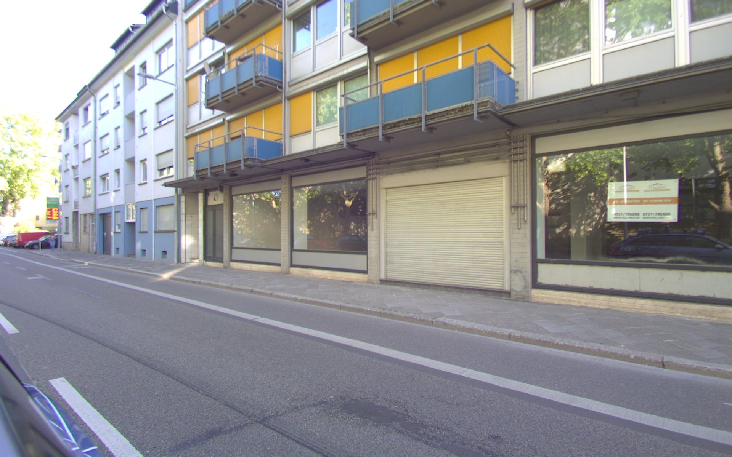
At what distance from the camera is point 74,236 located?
34083 mm

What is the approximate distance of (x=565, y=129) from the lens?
743 cm

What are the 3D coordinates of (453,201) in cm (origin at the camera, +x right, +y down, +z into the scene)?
(222, -60, 905)

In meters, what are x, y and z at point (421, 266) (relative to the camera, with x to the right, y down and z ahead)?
(1.54, 0.95, 9.59)

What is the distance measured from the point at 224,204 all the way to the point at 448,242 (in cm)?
1045

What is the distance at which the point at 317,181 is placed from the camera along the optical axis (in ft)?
40.0

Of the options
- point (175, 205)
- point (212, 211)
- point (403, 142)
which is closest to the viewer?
point (403, 142)

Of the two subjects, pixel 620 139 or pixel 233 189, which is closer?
pixel 620 139

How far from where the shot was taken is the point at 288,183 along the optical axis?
13.1 meters

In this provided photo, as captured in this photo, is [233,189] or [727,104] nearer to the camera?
[727,104]

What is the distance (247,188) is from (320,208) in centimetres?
522

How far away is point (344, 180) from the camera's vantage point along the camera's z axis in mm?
11346

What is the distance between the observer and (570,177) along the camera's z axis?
11985 mm

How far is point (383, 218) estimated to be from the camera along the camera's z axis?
1044 centimetres

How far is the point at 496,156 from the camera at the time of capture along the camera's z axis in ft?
27.3

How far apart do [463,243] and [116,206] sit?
82.7ft

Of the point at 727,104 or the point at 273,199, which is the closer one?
the point at 727,104

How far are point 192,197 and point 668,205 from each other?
59.9ft

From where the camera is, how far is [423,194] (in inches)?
378

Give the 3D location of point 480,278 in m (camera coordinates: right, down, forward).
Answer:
(2.71, 1.14, 8.57)

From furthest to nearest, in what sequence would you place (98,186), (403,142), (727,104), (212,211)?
(98,186) > (212,211) > (403,142) > (727,104)

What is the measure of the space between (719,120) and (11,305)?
1398 centimetres

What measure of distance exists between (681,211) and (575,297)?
221 centimetres
